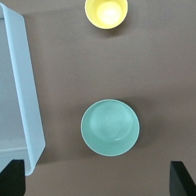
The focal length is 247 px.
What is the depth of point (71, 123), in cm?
54.9
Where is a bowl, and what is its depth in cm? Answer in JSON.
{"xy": [110, 128], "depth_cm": 54.4}
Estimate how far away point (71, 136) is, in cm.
55.3
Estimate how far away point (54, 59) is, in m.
0.530
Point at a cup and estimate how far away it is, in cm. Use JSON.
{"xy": [106, 7], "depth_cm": 50.9}
